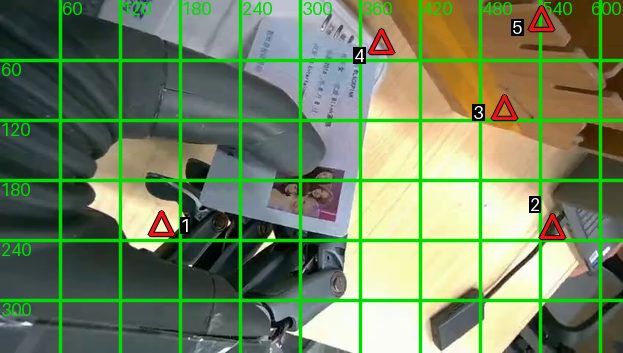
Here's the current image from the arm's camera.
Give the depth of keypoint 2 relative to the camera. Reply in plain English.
37.9 cm.
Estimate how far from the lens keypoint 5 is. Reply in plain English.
Estimated at 11.7 cm.
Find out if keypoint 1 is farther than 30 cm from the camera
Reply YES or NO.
NO
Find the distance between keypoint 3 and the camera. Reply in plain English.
Looks like 19.6 cm.
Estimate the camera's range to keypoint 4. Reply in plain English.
21.3 cm.
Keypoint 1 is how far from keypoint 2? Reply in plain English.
Roughly 42.6 cm.
